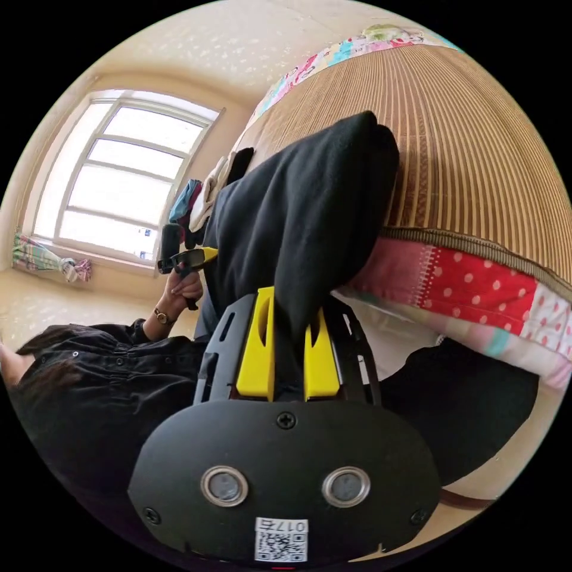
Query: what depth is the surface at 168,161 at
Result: around 1.296 meters
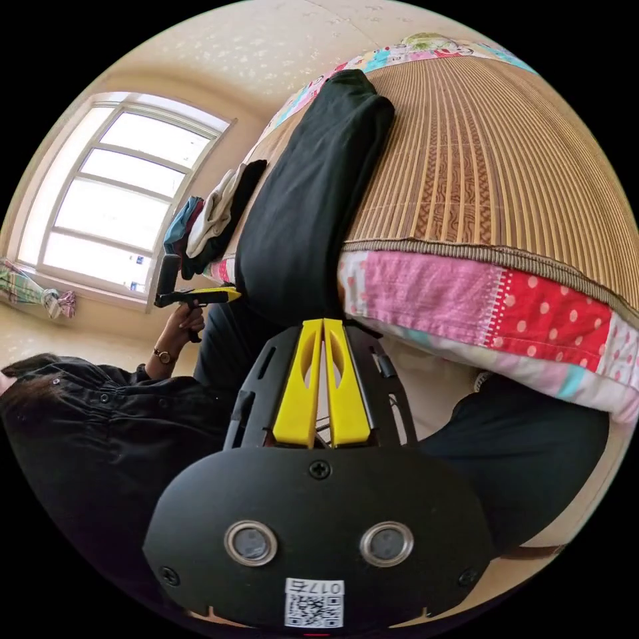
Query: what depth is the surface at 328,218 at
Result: around 0.205 meters
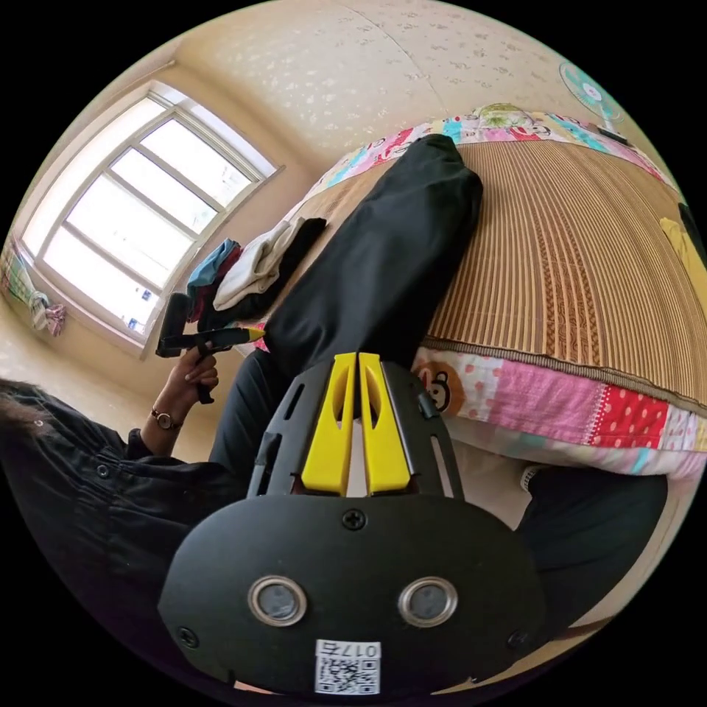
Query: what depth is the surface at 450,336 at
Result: around 0.231 meters
